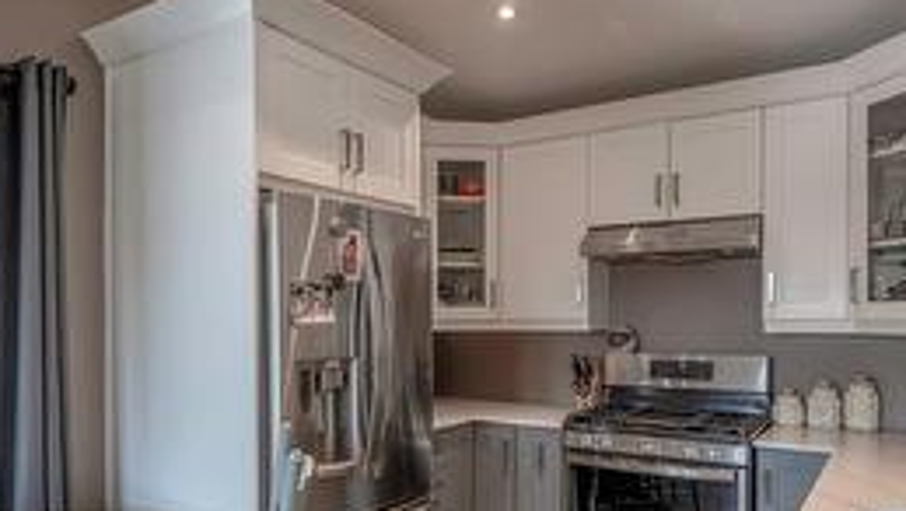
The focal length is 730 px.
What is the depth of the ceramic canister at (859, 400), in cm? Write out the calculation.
Opposite edges: (862, 375), (862, 432)
Real span ~ 24.9 cm
Span in the image = 432 - 375 = 57 px
Depth = focal length * real span / span in the image = 730 * 24.9 / 57 = 318.9 cm
